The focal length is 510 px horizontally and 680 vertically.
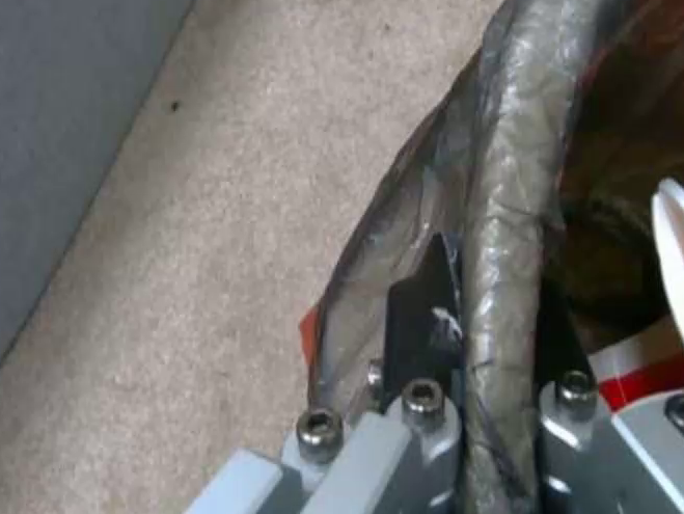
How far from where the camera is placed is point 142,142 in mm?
547

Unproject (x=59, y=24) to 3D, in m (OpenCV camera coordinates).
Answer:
(-0.226, -0.141, 0.439)

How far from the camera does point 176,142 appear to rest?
542mm

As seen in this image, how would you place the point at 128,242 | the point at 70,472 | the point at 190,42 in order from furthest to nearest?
1. the point at 190,42
2. the point at 128,242
3. the point at 70,472

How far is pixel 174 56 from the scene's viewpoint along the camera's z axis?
59.3 centimetres

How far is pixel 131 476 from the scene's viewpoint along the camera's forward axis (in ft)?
1.347

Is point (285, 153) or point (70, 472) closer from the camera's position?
point (70, 472)

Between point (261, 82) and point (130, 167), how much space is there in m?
0.148

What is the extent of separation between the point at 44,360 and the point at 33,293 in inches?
1.88

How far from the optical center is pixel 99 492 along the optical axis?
1.341ft

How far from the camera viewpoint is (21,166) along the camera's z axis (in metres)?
0.432

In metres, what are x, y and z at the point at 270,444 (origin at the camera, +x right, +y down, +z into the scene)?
(-0.055, 0.111, 0.406)

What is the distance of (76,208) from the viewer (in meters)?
0.499

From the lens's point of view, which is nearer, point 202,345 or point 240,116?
point 202,345

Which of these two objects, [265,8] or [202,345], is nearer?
[202,345]

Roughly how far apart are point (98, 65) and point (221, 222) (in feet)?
0.492

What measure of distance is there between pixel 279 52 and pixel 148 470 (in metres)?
0.352

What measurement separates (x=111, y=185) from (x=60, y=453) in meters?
0.199

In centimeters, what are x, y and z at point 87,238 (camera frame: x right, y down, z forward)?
(-23.7, -1.3, 50.6)

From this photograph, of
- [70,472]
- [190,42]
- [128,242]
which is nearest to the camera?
[70,472]

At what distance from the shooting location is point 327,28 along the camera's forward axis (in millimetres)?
587

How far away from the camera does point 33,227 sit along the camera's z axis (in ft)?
1.500

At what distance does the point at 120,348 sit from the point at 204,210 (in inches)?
4.72
